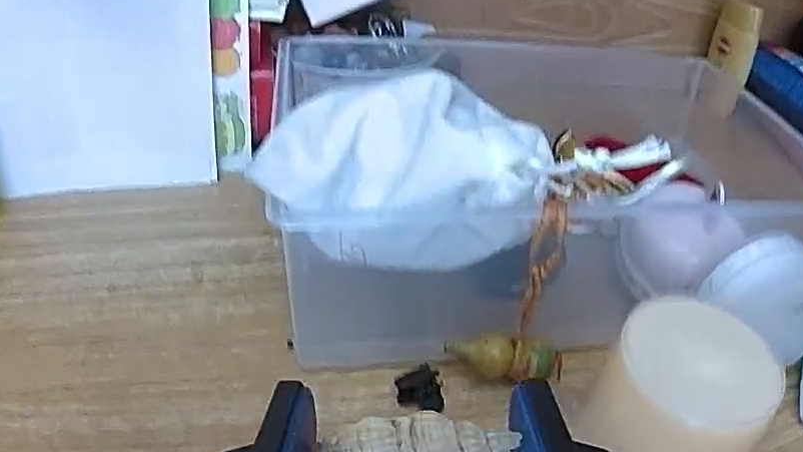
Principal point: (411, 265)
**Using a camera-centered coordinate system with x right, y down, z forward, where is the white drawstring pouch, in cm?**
(-0.3, -2.0, 18.8)

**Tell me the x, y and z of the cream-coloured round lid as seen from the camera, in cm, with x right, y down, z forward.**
(7.7, 3.2, 15.8)

